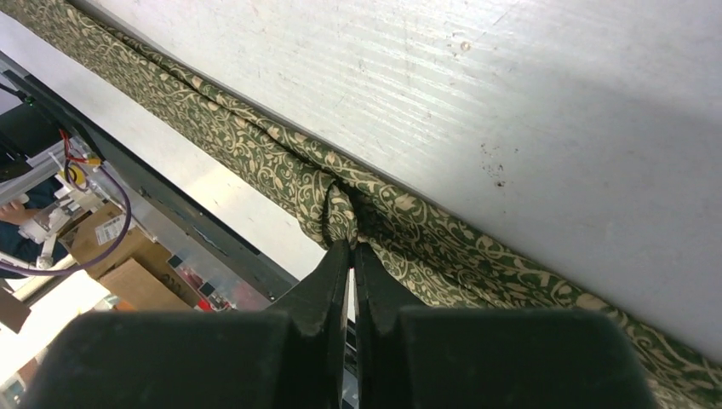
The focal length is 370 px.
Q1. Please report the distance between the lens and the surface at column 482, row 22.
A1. 2.7 inches

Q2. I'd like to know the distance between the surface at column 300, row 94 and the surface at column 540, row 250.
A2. 3.5 inches

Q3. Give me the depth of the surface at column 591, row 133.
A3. 2.8 inches

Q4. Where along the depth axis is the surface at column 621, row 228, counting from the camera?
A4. 3.2 inches

